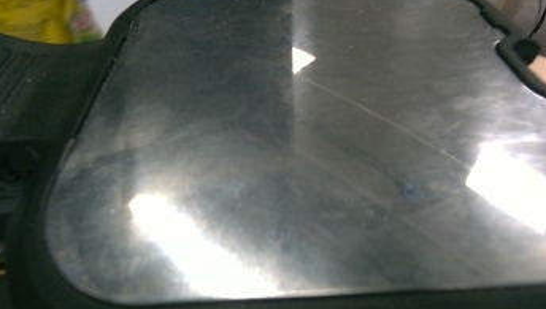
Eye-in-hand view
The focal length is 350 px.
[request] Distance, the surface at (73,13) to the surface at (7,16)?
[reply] approximately 3.0 cm
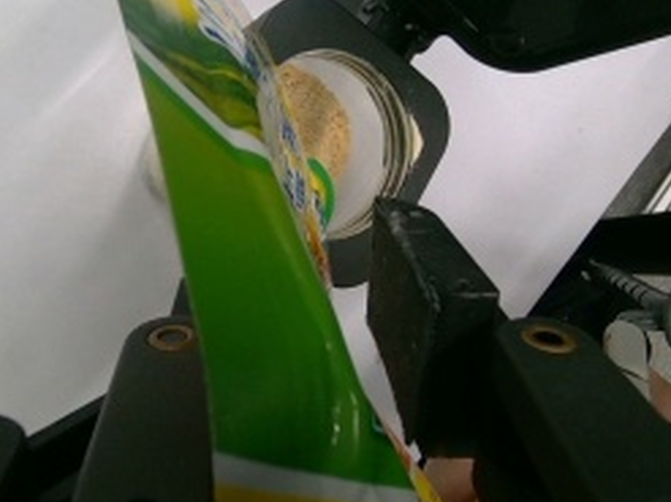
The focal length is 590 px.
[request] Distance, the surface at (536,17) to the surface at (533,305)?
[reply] approximately 23.7 cm
